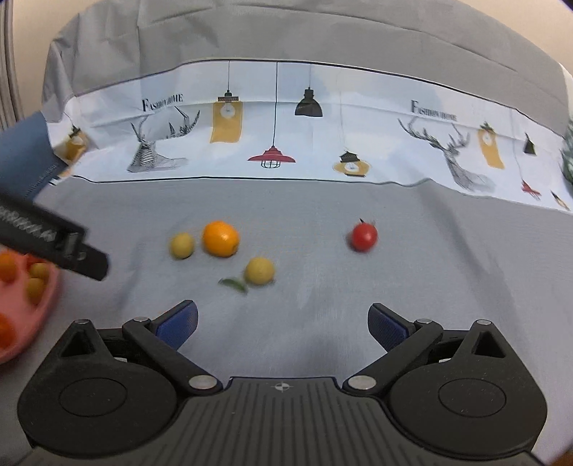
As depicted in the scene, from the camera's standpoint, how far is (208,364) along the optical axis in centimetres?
18.4

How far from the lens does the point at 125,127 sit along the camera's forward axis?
1.685ft

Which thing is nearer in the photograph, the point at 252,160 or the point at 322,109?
the point at 252,160

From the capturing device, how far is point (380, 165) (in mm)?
451

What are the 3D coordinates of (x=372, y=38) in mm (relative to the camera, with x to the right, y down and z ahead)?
(189, -431, 460)

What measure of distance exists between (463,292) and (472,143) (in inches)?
18.60

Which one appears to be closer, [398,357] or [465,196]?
[398,357]

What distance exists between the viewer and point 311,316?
0.740 ft

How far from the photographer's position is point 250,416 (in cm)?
4.6

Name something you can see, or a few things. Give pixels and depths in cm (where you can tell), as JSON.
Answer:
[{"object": "green leaf", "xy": [233, 284], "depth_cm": 25.3}, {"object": "white printed cloth band", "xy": [286, 136]}, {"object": "blue sleeve", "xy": [22, 154]}, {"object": "pink plate", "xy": [22, 338]}, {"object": "red cherry tomato", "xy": [363, 235], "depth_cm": 28.8}]

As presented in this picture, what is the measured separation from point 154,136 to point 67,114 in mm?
239

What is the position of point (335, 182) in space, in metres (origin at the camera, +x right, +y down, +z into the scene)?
(0.075, -0.077, 0.408)

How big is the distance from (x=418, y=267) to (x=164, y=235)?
0.299 meters

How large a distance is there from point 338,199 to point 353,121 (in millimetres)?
254

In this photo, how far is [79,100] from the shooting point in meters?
0.436

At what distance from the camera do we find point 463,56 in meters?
0.456

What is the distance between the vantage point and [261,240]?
305 millimetres

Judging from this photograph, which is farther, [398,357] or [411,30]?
[411,30]
